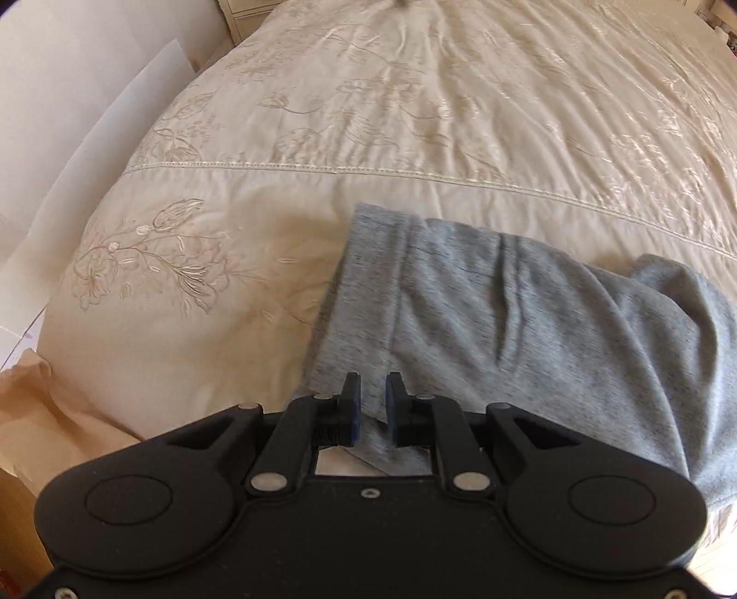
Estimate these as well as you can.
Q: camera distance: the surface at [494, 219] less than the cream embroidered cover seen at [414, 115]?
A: Yes
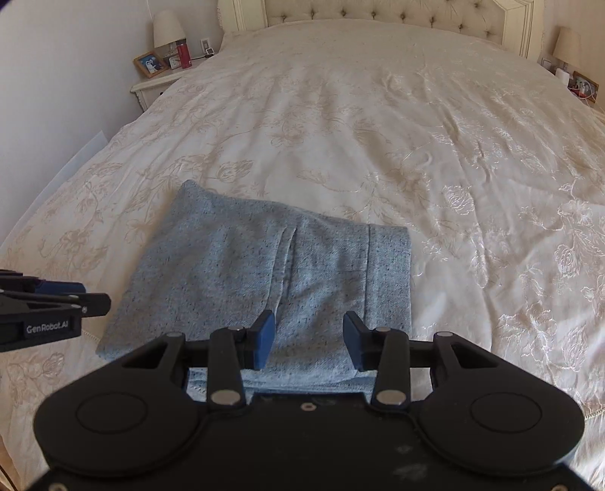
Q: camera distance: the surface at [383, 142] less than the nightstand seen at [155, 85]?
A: Yes
